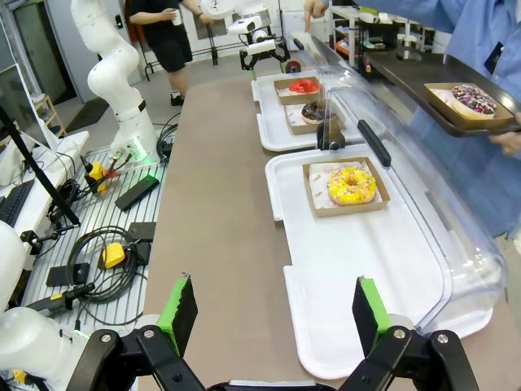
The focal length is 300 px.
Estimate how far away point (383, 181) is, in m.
0.569
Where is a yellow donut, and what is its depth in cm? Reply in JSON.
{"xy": [352, 186], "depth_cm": 52.9}
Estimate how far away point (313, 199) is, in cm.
55.0
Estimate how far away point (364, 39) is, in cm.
265.3
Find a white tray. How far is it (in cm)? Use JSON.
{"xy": [387, 244], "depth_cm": 46.4}
